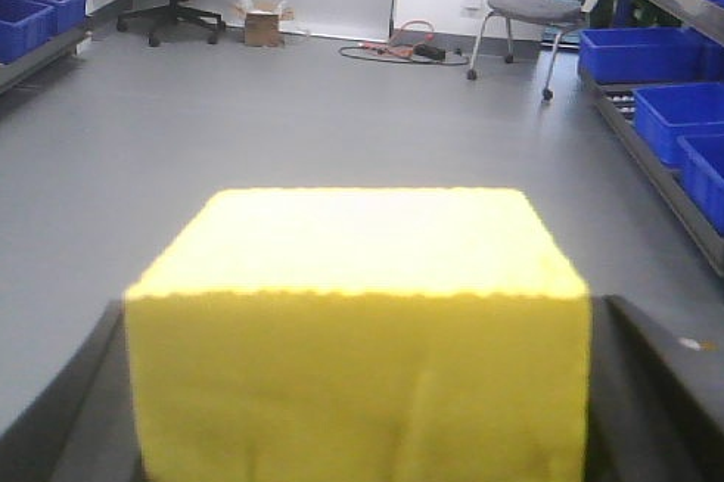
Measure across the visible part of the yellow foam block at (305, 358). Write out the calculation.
Physical size ~ 4.8 cm
Edges: (130, 358), (587, 358)
Size in the image = 587 - 130 = 457 px
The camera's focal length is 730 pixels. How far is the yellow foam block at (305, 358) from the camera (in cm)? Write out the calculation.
Distance = focal length * physical size / size in the image = 730 * 4.8 / 457 = 7.7 cm
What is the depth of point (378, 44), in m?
4.307
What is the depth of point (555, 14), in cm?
361.5
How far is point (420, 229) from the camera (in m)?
0.090
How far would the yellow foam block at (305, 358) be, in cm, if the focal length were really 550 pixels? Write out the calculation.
Distance = focal length * physical size / size in the image = 550 * 4.8 / 457 = 5.8 cm
